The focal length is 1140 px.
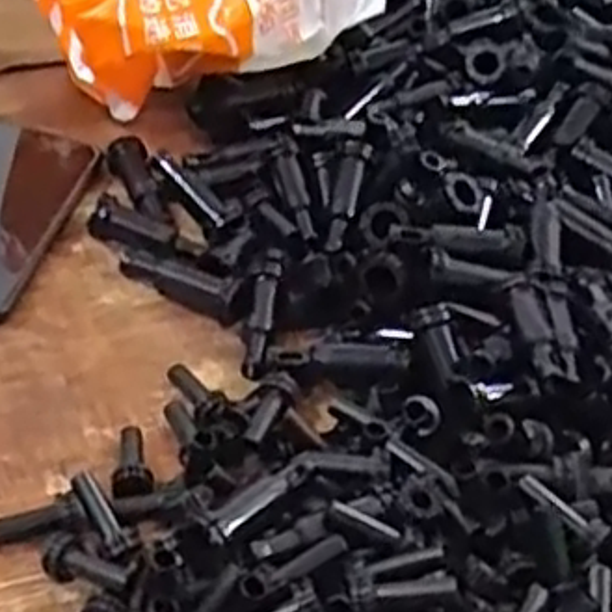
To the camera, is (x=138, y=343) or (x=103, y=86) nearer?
(x=138, y=343)

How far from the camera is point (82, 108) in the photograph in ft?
2.280

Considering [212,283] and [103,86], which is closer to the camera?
[212,283]

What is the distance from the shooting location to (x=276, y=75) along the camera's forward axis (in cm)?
69.2

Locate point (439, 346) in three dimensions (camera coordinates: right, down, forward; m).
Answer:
(0.059, 0.018, 0.522)

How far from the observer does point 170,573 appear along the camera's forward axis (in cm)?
43.0

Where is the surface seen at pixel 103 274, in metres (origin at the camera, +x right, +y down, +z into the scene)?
(-0.105, -0.016, 0.582)

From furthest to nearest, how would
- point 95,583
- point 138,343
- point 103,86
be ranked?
1. point 103,86
2. point 138,343
3. point 95,583

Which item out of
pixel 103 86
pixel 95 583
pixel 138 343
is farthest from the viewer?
pixel 103 86

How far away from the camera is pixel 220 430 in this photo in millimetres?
501

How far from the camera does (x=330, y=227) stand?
0.605 m

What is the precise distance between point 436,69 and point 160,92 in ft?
0.567

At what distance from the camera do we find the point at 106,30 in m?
0.616

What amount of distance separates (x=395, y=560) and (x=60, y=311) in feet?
0.702

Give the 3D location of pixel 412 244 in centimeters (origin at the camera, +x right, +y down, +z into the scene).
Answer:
(5.2, -3.1, 57.8)

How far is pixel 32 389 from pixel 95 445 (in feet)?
0.144

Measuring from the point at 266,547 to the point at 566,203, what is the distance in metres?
0.268

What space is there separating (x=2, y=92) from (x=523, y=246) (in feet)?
1.077

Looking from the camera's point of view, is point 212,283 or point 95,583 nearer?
point 95,583

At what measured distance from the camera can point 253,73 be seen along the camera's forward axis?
0.686 meters

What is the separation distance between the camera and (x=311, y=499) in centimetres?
46.6

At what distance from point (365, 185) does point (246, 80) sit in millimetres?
119

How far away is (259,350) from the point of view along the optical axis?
0.546 metres
